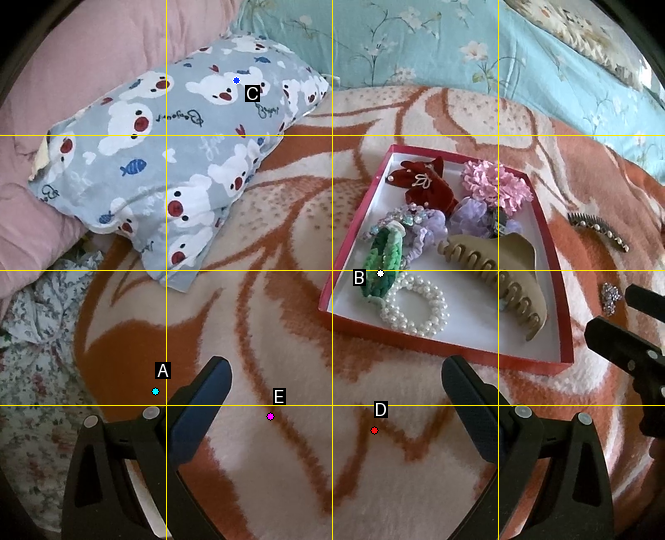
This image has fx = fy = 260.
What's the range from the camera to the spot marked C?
roughly 10.3 inches
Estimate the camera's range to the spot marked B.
roughly 8.3 inches
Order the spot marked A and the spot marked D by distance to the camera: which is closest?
the spot marked D
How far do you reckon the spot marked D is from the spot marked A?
roughly 7.9 inches
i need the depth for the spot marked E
roughly 6.7 inches
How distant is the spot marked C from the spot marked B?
roughly 13.4 inches
